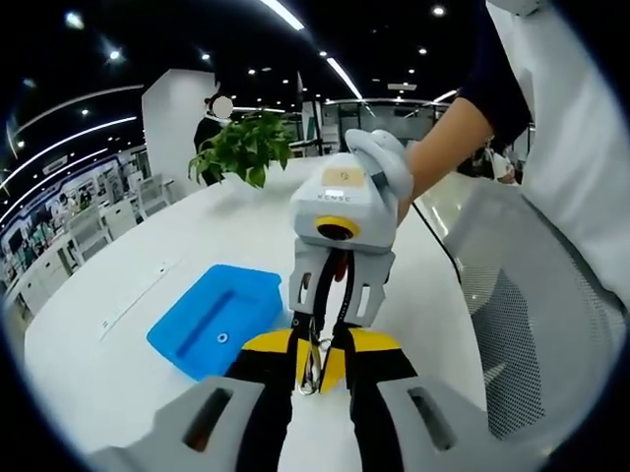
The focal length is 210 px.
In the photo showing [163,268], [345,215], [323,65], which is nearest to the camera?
[345,215]

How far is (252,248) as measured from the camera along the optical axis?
0.43 meters

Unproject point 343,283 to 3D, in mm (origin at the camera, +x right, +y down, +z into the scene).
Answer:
(36, 72, 313)

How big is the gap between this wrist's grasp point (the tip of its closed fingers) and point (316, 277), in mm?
57

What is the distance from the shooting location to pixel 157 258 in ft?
1.39

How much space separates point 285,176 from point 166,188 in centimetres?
224.2

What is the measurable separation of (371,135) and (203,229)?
582mm

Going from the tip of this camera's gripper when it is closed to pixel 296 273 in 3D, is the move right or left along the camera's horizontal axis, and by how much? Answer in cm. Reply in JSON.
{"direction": "left", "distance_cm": 2.2}

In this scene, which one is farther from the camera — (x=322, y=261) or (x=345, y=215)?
(x=322, y=261)

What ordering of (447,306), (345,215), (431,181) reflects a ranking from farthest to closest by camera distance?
(447,306)
(431,181)
(345,215)

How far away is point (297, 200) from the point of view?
11.8 cm

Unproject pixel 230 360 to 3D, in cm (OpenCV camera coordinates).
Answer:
(-8.5, 11.8, 16.0)

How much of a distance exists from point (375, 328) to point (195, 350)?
0.767ft

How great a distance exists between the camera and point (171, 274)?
0.36m

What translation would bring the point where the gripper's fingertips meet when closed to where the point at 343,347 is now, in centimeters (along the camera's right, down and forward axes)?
(1.4, 2.5, 2.5)

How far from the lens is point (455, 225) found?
36.5 cm

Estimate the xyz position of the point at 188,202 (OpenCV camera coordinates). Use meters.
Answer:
(-0.671, -0.179, 0.904)

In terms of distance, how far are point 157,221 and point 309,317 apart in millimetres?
892

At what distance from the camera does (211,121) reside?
4.067 ft

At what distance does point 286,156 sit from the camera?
70.3 cm

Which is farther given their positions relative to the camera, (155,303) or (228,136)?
(228,136)

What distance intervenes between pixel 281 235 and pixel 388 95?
19.858 feet

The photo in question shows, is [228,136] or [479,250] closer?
[479,250]

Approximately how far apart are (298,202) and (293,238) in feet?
1.12

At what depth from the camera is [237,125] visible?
636 millimetres

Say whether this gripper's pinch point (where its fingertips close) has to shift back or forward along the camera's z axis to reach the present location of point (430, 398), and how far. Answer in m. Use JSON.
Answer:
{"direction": "back", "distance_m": 0.069}

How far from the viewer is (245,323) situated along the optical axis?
251 mm
